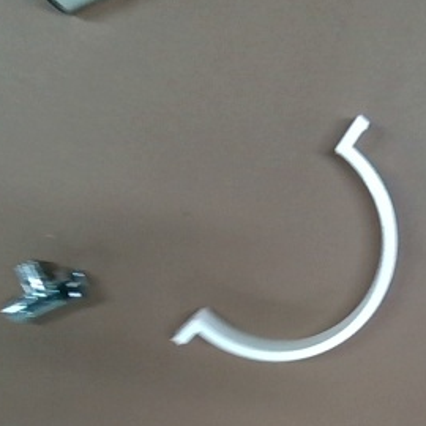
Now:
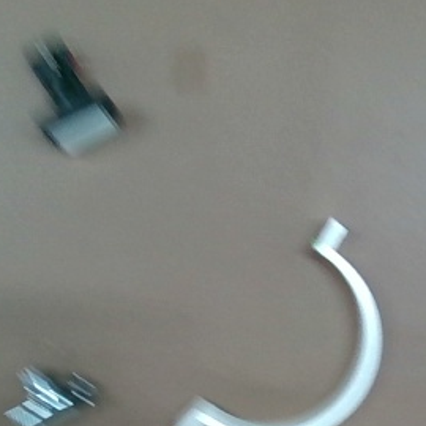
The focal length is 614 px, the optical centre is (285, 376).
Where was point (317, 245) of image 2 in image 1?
[340, 146]
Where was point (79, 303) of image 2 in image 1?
[75, 189]
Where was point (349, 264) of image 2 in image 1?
[373, 170]
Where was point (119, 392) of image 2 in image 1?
[113, 290]
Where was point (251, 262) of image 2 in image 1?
[263, 157]
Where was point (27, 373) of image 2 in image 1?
[19, 261]
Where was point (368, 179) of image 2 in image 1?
[404, 68]
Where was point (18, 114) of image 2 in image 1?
out of view
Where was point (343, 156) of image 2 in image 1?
[378, 39]
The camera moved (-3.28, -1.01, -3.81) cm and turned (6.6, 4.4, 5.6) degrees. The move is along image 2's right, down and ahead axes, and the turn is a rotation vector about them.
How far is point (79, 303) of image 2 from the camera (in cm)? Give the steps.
Match in image 1: (75, 189)
Lens distortion: small
Without the rotation = (75, 189) rotated by (-6.6, -4.4, -5.6) degrees = (13, 283)
Parallax in x = 13 - 79 = -66 px
Pixels from centre = 13 - 285 = -272 px
Depth = (focal length * move right - pixels from centre * move ahead) / parallax = (614 * (-3.28) - (-272) * (-3.81)) / (-66) = (-2013.92 - 1036.32) / (-66) = -3050.24 / (-66) = 46.2 cm
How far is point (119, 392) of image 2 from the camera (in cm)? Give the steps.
Match in image 1: (113, 290)
Lens distortion: small
Without the rotation = (113, 290) rotated by (-6.6, -4.4, -5.6) degrees = (58, 380)
Parallax in x = 58 - 119 = -61 px
Pixels from centre = 58 - 285 = -227 px
Depth = (focal length * move right - pixels from centre * move ahead) / parallax = (614 * (-3.28) - (-227) * (-3.81)) / (-61) = (-2013.92 - 864.87) / (-61) = -2878.79 / (-61) = 47.2 cm
